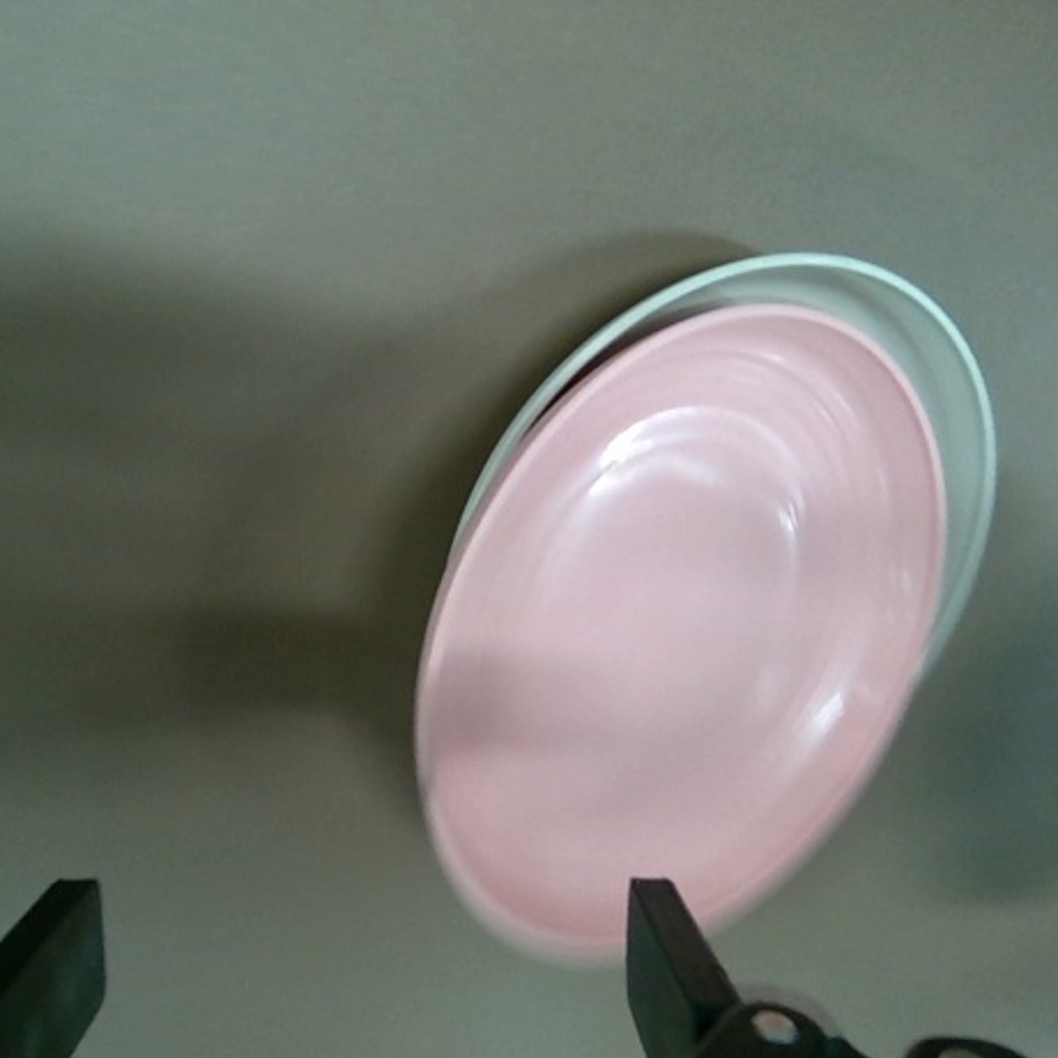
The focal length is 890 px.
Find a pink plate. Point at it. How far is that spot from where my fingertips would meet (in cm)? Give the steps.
Where the fingertips would meet: at (367, 898), depth ≈ 16.4 cm
Pink plate: at (679, 631), depth ≈ 28.0 cm
Ahead = object depth − fingertip depth = 28.0 − 16.4 = 11.6 cm
Right of the fingertips ≈ 9.1 cm
Down from the fingertips ≈ -4.0 cm
Straight-line distance = √(ahead² + right² + down²) = √(11.6² + 9.1² + (-4.0)²) = 15.3 cm
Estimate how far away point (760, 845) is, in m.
0.305
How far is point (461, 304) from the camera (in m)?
0.225
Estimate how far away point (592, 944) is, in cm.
27.3
